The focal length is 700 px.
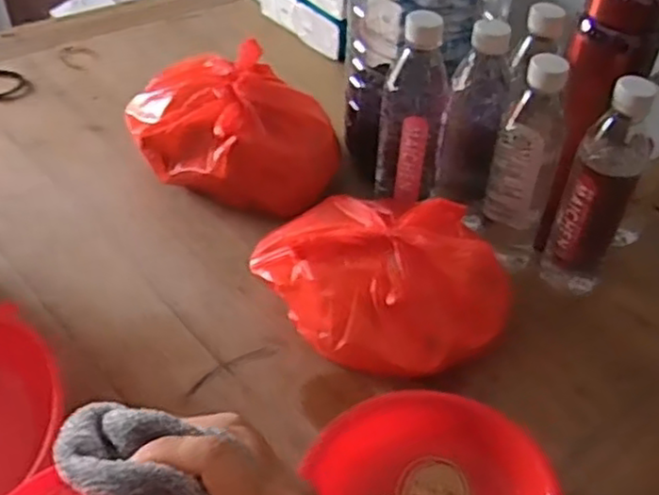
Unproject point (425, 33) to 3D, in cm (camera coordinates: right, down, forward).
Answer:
(8.4, -18.4, 60.4)

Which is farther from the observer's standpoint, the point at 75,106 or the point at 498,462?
the point at 75,106

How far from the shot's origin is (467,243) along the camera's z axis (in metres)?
0.585

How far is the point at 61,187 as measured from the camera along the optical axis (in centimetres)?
77.1

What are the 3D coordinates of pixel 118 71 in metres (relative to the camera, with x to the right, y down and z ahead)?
(-0.261, -0.220, 0.927)

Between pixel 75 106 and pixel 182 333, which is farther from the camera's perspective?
pixel 75 106

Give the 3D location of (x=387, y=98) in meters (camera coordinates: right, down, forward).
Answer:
(0.056, -0.141, 0.667)

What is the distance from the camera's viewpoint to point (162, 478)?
0.282 meters

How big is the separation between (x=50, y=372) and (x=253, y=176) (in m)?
0.271

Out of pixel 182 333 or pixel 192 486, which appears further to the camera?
pixel 182 333

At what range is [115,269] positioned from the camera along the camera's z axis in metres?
0.691

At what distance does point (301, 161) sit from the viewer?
29.20 inches

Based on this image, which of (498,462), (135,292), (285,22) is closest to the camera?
(498,462)

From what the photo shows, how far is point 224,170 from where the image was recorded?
709 mm

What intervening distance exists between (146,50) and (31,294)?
416mm

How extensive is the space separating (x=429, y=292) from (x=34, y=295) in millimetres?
360

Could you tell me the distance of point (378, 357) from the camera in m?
0.587

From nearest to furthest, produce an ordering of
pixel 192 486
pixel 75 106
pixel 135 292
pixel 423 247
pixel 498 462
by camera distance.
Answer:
pixel 192 486
pixel 498 462
pixel 423 247
pixel 135 292
pixel 75 106

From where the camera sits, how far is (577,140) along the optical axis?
2.004ft

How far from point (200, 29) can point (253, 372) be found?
60.6 centimetres

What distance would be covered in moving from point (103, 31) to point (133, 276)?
46.4 cm

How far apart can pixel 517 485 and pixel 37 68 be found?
77.1 centimetres

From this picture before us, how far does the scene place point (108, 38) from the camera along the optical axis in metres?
0.984
